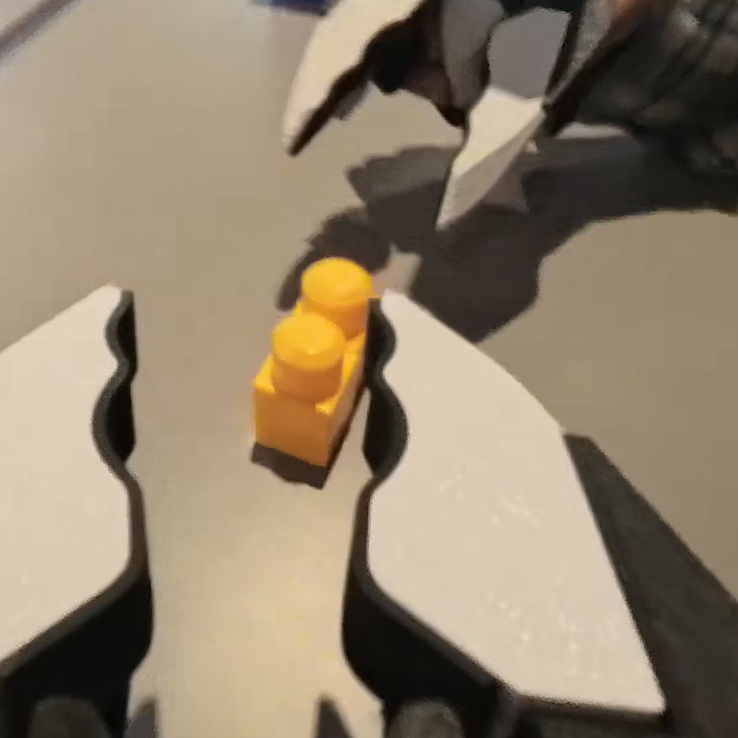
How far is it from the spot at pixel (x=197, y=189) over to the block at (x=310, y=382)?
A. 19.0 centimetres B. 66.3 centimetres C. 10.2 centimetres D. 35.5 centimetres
A.
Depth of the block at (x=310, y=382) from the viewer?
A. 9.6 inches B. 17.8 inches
A.
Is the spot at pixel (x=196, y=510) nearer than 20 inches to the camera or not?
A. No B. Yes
B.
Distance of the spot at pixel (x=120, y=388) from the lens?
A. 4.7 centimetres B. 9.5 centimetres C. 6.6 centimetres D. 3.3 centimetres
B.
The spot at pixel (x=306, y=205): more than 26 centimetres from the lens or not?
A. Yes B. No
A.
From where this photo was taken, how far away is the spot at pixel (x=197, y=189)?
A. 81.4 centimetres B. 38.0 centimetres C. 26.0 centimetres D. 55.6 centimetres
B.
